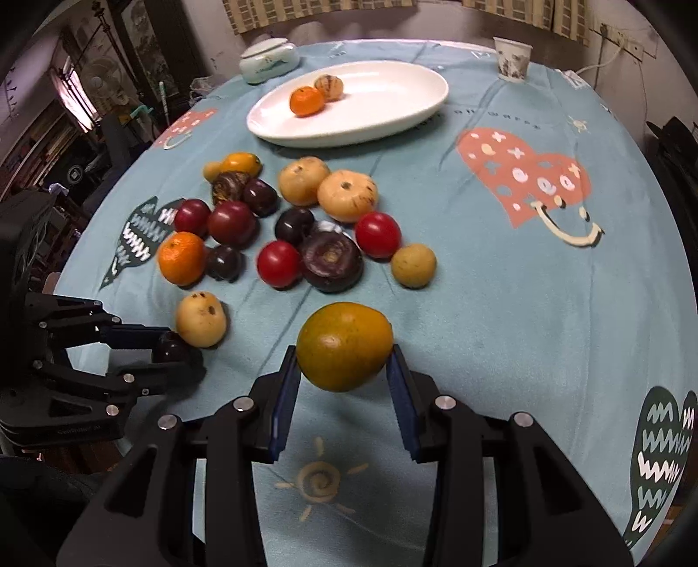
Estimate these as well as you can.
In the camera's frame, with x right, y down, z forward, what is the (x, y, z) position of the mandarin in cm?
(-4.7, -22.9, 27.6)

